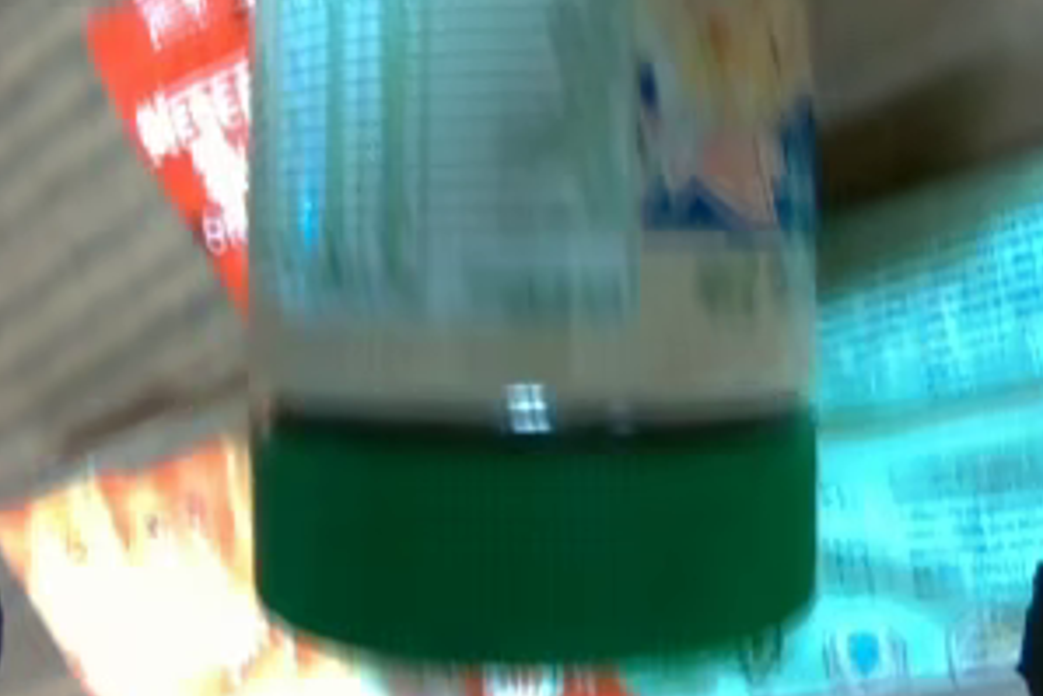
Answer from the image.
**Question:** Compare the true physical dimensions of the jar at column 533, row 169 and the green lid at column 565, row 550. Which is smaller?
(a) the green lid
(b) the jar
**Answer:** (a) the green lid

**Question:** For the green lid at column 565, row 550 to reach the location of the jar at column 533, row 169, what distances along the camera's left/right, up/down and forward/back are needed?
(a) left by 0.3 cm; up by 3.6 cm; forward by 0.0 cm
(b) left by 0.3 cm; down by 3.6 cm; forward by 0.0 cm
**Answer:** (a) left by 0.3 cm; up by 3.6 cm; forward by 0.0 cm

